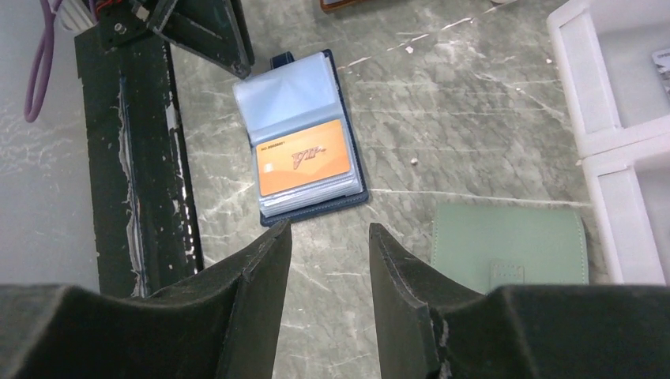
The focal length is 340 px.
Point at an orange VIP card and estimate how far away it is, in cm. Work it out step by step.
Location: (301, 158)
Edges: (258, 170), (345, 144)
Size in pixels = sqrt((345 - 258)**2 + (170 - 144)**2) = 91 px
Real size ~ 8.6 cm
Distance from the camera = focal length * real size / size in pixels = 340 * 8.6 / 91 = 32.1 cm
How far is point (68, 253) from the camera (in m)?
0.378
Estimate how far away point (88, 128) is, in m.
0.406
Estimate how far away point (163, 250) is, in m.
0.352
